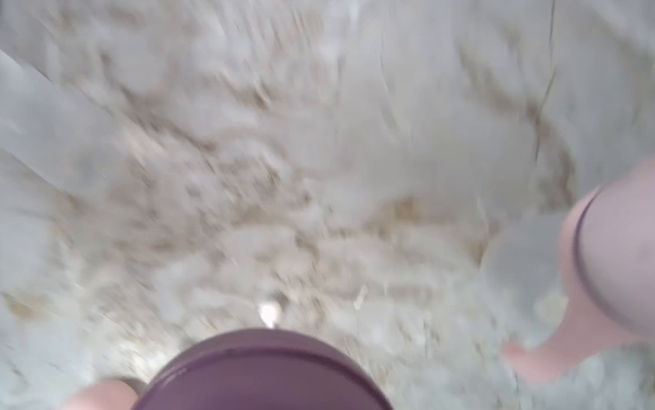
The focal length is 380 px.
Question: At what distance from the camera does the surface at <531, 71> appear?
Answer: The depth is 35 cm.

Question: At what distance from the camera does the surface at <579, 403> appear?
Answer: The depth is 29 cm.

Question: At what distance from the camera does the surface at <182, 232> appear?
Answer: The depth is 33 cm.

Question: At what distance from the camera does the surface at <194, 402> appear?
Answer: The depth is 7 cm.

Question: At what distance from the camera does the surface at <403, 243> appear?
Answer: The depth is 32 cm.

Question: At what distance from the camera does the surface at <245, 302> appear?
Answer: The depth is 31 cm.

Question: How distant is the surface at <245, 302> from the surface at <182, 232>?
Answer: roughly 9 cm

Question: Looking at this photo, what's the depth of the surface at <310, 318>?
Answer: Maybe 31 cm.

